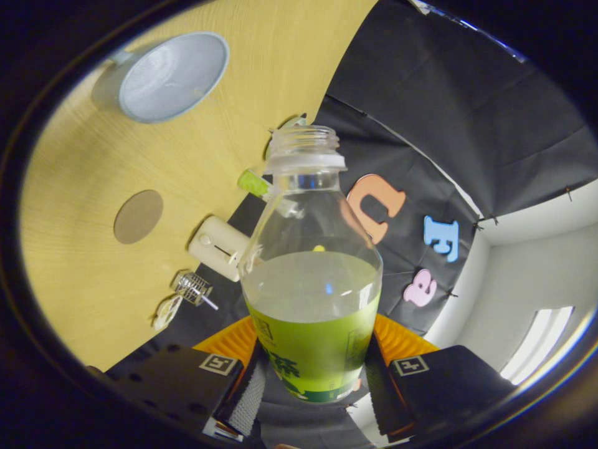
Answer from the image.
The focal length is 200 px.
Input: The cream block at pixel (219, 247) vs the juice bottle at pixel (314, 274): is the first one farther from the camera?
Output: Yes.
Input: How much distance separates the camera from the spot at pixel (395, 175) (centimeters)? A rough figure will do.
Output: That's 92 centimeters.
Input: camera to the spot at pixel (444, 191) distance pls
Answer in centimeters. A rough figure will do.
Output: 97 centimeters or so.
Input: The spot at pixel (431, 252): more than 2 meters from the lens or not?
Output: No.
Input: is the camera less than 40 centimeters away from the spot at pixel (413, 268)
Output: No.
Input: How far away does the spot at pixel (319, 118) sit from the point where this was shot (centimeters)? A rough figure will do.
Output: Its depth is about 86 centimeters.
